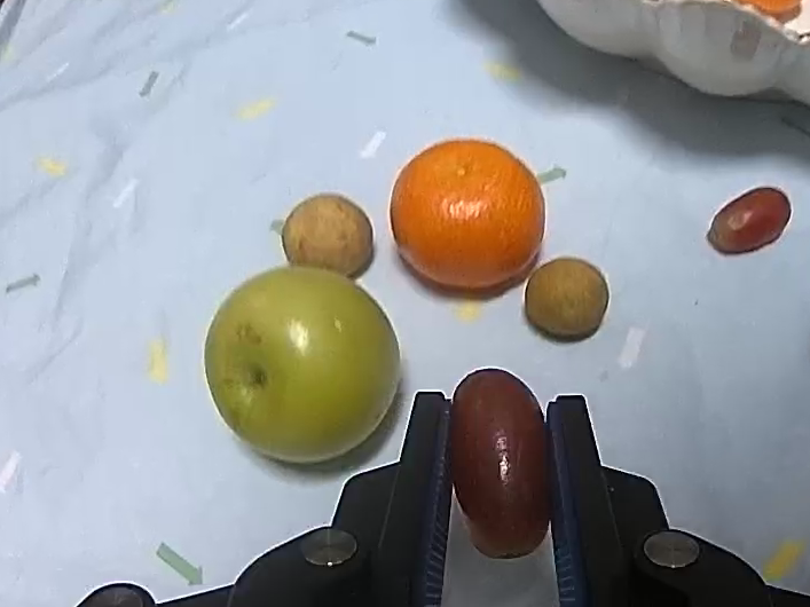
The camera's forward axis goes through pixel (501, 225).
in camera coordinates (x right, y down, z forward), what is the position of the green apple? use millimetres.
(-44, 29, 151)
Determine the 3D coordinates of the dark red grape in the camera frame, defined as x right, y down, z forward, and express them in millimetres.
(0, 37, 103)
